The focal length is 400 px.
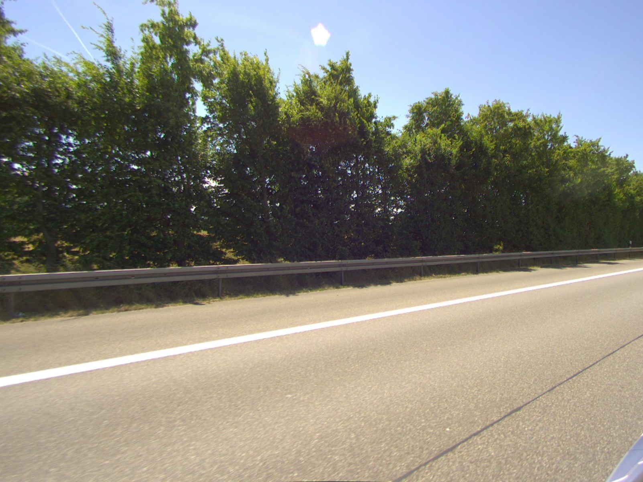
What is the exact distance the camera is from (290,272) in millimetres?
11095

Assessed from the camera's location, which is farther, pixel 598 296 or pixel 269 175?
pixel 269 175

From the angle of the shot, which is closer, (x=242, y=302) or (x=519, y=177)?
(x=242, y=302)

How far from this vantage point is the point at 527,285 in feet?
38.9

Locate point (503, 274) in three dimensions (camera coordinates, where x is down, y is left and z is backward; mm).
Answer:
(1256, -7162, -15451)

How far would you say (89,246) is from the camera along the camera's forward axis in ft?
37.0

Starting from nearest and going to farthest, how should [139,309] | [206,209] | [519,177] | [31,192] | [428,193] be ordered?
1. [139,309]
2. [31,192]
3. [206,209]
4. [428,193]
5. [519,177]

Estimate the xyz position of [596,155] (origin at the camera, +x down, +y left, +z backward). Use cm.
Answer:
(-750, -2510, -3548)

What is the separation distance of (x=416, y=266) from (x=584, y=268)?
8.33 m

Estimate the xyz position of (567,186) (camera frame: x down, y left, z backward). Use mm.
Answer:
(-3808, -18099, -28642)

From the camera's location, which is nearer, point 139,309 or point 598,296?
point 139,309

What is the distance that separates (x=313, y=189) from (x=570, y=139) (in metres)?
26.5

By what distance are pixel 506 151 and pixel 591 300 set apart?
15905mm

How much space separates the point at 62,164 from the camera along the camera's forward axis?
11.0m

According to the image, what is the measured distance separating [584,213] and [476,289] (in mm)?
25798

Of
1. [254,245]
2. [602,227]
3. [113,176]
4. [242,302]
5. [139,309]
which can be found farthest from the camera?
[602,227]

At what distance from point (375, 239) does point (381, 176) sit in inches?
106

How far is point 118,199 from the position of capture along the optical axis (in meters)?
11.5

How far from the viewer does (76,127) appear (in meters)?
10.2

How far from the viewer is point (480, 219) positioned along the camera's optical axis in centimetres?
2159

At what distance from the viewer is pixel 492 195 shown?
23171 millimetres

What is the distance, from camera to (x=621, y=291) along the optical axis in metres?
10.5

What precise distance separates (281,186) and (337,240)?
3077mm
